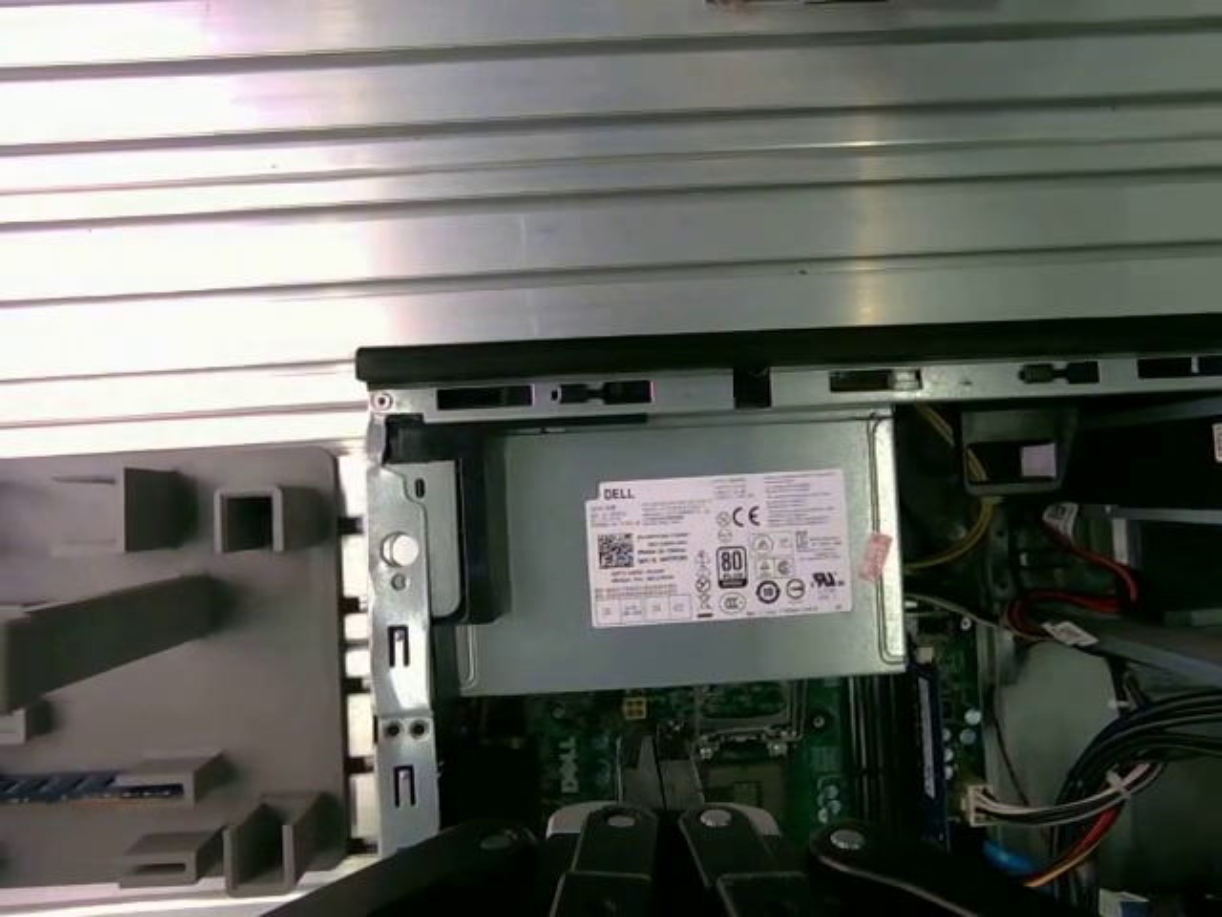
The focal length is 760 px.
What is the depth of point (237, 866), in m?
0.330
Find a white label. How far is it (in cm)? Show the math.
Pixel: (736, 545)
Opposite edges: (588, 556), (847, 540)
Size in the image = sqrt((847 - 588)**2 + (556 - 540)**2) = 259 px
Real size ~ 7.7 cm
Depth = focal length * real size / size in the image = 760 * 7.7 / 259 = 22.6 cm
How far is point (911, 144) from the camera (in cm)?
39.3
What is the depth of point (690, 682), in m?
0.223
